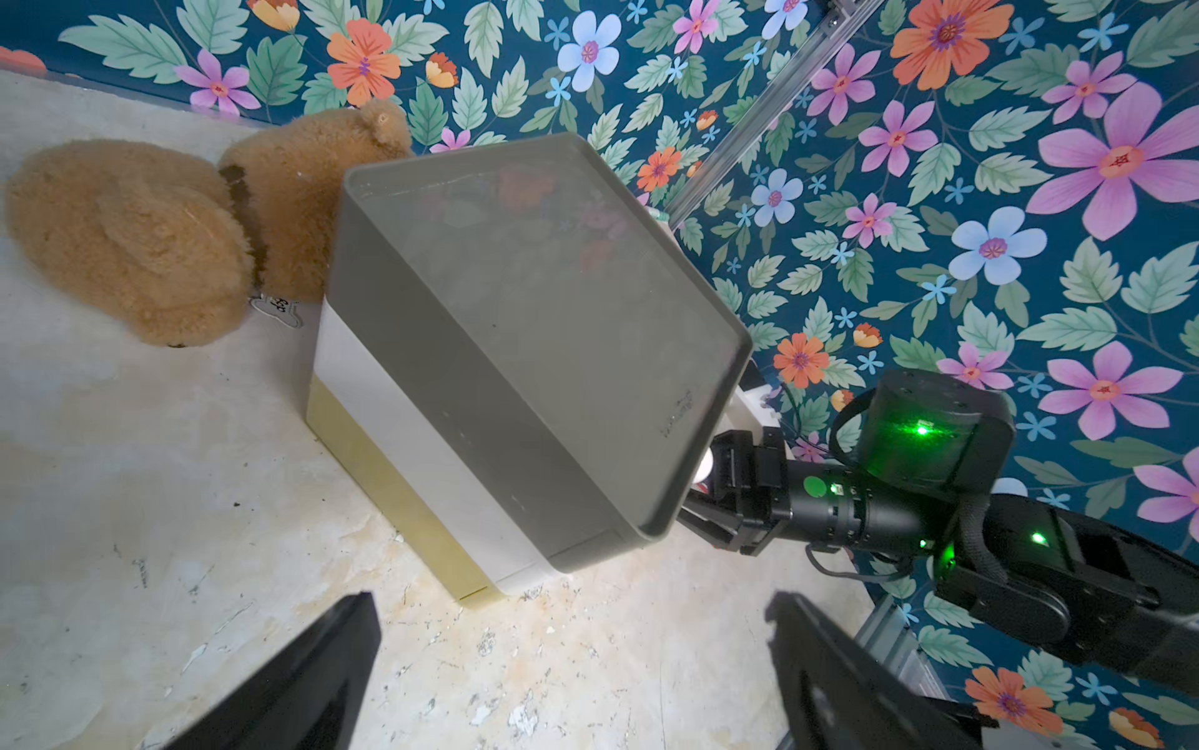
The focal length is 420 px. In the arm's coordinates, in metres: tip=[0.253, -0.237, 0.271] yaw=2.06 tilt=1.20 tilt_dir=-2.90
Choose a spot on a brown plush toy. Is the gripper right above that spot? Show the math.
Brown plush toy: pixel (130, 233)
Going straight down, the gripper lands at: (365, 686)
Error right in the picture ≈ -0.191 m
Error up in the picture ≈ 0.175 m
Picture right, in the arm's axes = (cos(yaw), sin(yaw)) = (cos(2.06), sin(2.06)) = (-0.470, 0.883)
Picture up, in the arm's axes = (-sin(yaw), cos(yaw)) = (-0.883, -0.470)
Move = error right · picture right + error up · picture up = -0.191 · (-0.470, 0.883) + 0.175 · (-0.883, -0.470) = (-0.065, -0.251) m
New position = tip + move = (0.253, -0.237) + (-0.065, -0.251) = (0.188, -0.488) m
Distance to move = √((-0.065)² + (-0.251)²) = 0.259 m
Lined up (within 0.02 m)? 0.259 ≥ 0.02, so no
